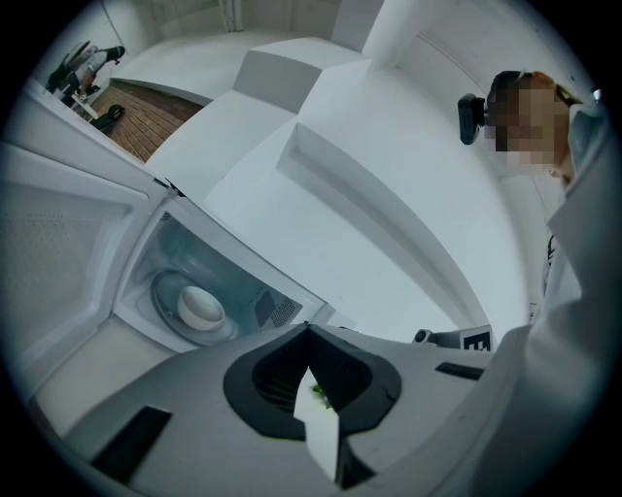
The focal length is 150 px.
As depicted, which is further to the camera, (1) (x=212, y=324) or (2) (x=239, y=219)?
(2) (x=239, y=219)

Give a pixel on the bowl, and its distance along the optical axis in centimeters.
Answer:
(201, 306), 24.2 centimeters

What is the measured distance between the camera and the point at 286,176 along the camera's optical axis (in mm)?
586

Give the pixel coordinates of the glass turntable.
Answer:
(165, 302)

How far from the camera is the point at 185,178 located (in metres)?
0.347

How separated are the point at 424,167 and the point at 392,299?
651mm

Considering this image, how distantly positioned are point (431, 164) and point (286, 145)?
2.317 feet

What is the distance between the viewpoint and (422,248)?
0.631m

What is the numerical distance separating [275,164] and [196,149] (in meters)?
0.307

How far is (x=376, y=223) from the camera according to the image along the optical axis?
634 mm

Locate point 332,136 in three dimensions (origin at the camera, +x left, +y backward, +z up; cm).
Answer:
(-8.6, -47.1, 42.5)

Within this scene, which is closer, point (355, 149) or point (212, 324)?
point (212, 324)

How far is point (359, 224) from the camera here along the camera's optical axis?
24.38 inches

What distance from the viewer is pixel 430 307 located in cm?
66.0

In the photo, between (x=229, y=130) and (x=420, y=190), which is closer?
(x=229, y=130)

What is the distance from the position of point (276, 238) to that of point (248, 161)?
0.290 metres

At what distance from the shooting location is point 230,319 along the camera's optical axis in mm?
343

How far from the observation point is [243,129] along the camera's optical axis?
0.392 m

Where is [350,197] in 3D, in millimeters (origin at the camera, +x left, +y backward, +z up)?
(-180, -624, 229)
